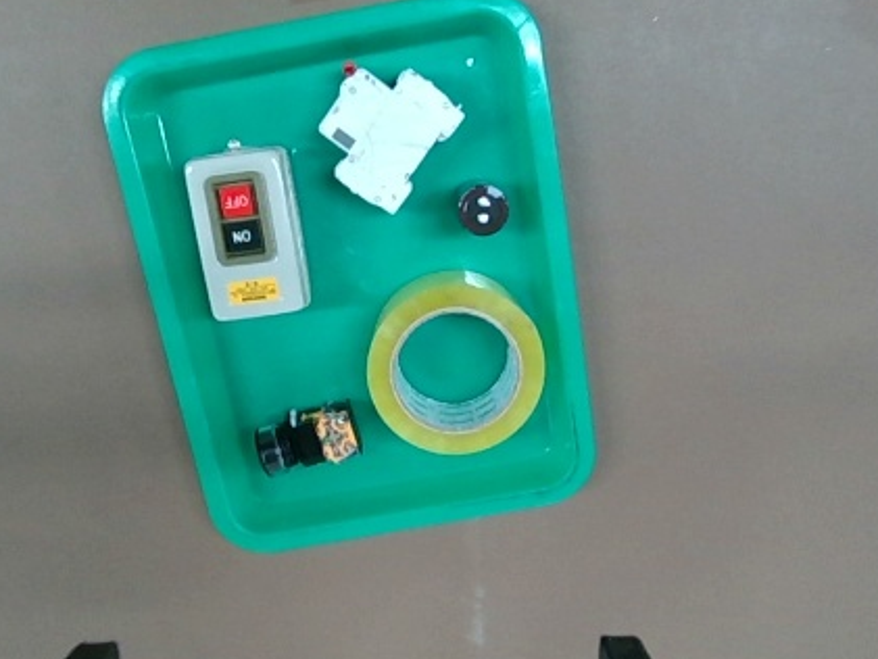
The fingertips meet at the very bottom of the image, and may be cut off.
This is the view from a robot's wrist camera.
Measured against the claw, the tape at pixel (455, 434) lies right.
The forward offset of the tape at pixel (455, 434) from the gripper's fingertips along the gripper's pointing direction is 35.2 cm.
